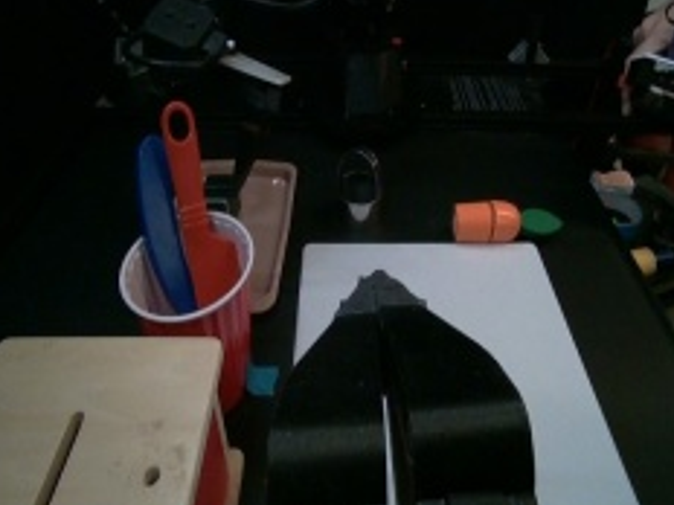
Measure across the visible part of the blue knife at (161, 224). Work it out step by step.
Physical size ≈ 2.2 cm
Edge pixels: (144, 229), (175, 222)
Size in pixels = √((175 − 144)² + (229 − 222)²) = 32 px
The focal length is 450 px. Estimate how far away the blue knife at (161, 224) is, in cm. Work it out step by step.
Depth = focal length × physical size ÷ size in pixels = 450 × 2.2 ÷ 32 = 30.9 cm
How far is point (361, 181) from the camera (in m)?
0.498
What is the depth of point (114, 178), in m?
0.569
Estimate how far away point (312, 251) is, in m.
0.480
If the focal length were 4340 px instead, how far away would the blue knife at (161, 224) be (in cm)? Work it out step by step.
Depth = focal length × physical size ÷ size in pixels = 4340 × 2.2 ÷ 32 = 298.4 cm
